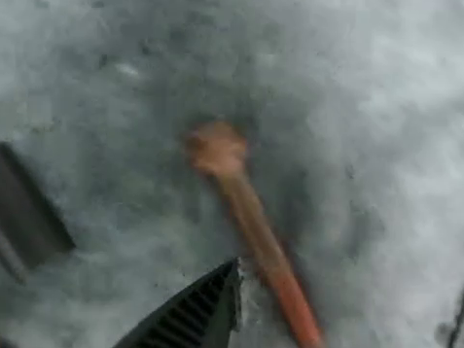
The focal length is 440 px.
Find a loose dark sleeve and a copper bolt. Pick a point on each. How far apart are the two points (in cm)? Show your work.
Loose dark sleeve: pixel (5, 210), depth ≈ 11.0 cm
Copper bolt: pixel (253, 234), depth ≈ 12.7 cm
Gap across the image ≈ 6.2 cm
Depth gap = 12.7 - 11.0 = 1.7 cm
Straight-line distance = √(gap across the image² + depth gap²) = √(6.2² + 1.7²) = 6.4 cm
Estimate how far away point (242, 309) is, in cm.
13.4
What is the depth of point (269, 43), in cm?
13.0
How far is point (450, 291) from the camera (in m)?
0.145
